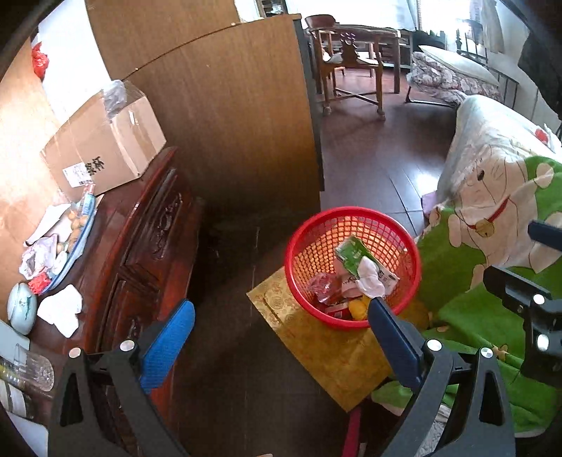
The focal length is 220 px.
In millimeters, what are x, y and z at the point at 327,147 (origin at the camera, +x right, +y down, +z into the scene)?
(251, -510, 1108)

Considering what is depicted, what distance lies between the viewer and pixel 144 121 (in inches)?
16.73

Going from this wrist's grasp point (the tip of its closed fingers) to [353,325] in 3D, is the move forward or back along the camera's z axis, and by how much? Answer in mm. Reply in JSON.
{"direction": "forward", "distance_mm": 117}

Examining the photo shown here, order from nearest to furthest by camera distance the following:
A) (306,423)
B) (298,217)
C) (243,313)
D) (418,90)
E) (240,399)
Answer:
1. (306,423)
2. (240,399)
3. (243,313)
4. (298,217)
5. (418,90)

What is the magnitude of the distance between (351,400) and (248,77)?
0.76 m

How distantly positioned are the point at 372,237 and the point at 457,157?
422mm

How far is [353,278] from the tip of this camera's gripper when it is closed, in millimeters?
276

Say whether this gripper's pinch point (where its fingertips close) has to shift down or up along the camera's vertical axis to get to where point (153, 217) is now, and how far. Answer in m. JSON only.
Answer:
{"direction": "up", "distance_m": 0.086}

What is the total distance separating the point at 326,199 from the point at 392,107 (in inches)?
50.37

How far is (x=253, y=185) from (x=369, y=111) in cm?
126.2

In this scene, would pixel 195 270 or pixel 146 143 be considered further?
pixel 195 270

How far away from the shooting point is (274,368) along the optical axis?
1.731 ft

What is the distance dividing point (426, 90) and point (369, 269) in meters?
1.63

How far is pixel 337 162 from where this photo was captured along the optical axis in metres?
1.01

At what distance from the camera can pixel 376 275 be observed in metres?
0.34

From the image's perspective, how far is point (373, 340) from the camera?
377 millimetres

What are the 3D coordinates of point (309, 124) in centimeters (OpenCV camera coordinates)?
(7.8, -32.3, 54.8)

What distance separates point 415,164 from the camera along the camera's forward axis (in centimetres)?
91.5

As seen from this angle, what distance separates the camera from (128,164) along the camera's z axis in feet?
1.31

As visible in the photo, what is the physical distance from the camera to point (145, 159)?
1.488ft

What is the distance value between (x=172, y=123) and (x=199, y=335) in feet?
2.19

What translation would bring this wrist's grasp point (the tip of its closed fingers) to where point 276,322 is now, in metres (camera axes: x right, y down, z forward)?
(-0.011, 0.146, 0.319)

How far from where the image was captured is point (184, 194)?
1.912ft

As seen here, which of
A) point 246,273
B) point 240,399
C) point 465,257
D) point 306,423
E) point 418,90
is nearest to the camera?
point 465,257

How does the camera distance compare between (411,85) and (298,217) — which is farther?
(411,85)

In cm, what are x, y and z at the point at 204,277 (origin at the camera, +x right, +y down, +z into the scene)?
(-28.1, 13.9, 74.9)

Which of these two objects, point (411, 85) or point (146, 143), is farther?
point (411, 85)
